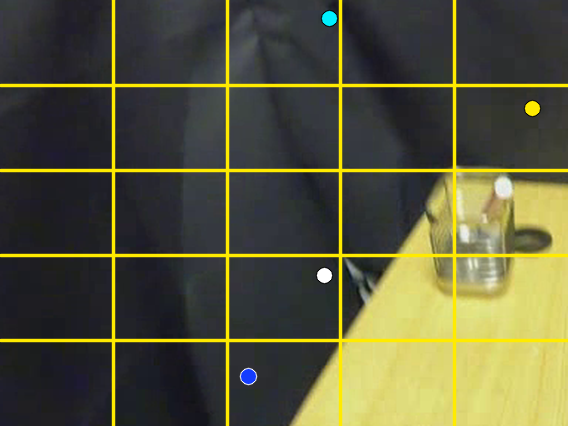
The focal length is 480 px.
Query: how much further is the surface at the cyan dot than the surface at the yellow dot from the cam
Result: 5.0 inches more distance.
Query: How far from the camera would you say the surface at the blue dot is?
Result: Estimated at 34.2 inches.
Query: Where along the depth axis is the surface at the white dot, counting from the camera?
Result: The camera is 38.1 inches from the surface at the white dot.
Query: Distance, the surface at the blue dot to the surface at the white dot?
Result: ~11.1 inches
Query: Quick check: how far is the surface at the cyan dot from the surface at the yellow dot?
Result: Looks like 13.7 inches.
